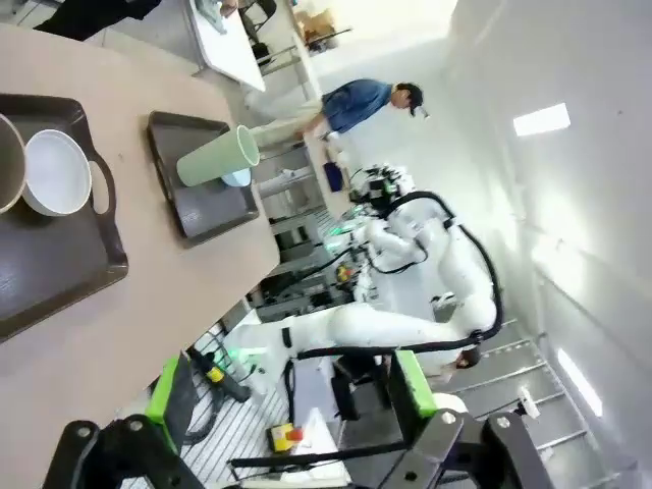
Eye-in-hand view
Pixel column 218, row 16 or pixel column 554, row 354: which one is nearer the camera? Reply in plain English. Between pixel column 218, row 16 and pixel column 554, row 354, the lens is nearest to pixel column 218, row 16.
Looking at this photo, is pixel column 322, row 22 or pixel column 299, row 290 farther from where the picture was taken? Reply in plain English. Between pixel column 322, row 22 and pixel column 299, row 290, the one lying at greater depth is pixel column 322, row 22.
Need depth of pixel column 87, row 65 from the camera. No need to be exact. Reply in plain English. The estimated depth of pixel column 87, row 65 from the camera is 0.5 metres.
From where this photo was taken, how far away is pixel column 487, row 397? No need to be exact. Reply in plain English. From the viewpoint of this photo, pixel column 487, row 397 is 3.2 metres away.
